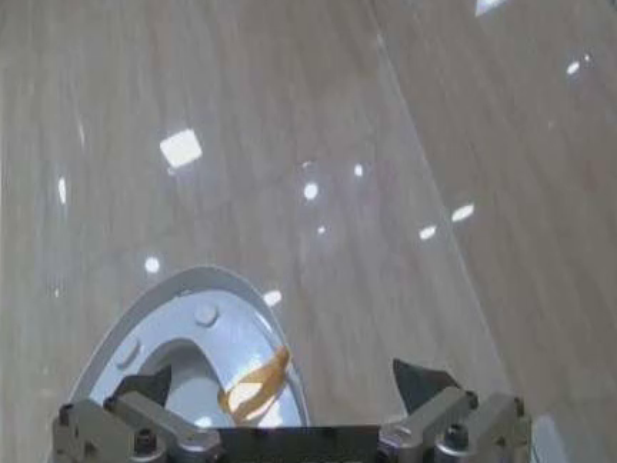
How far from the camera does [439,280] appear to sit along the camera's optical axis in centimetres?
85.7

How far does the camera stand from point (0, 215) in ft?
3.798

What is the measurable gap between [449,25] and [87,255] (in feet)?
2.858

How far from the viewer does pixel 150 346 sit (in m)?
0.634

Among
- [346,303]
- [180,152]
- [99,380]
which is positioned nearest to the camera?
[99,380]

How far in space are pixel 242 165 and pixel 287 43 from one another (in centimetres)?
26.6

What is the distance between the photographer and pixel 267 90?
111.3 cm

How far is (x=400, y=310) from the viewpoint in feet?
2.804

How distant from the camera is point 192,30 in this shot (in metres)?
1.220

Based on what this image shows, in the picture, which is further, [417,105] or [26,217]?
[26,217]

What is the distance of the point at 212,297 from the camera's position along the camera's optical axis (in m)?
0.650

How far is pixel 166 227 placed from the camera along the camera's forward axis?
105.2cm

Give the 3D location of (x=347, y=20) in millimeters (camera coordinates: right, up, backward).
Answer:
(95, 380, -1128)

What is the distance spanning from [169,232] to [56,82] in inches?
21.75

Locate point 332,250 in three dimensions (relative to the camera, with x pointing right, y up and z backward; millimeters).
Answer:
(47, -29, -923)

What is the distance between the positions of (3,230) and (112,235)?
1.087 feet

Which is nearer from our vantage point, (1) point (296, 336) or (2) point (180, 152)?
(1) point (296, 336)
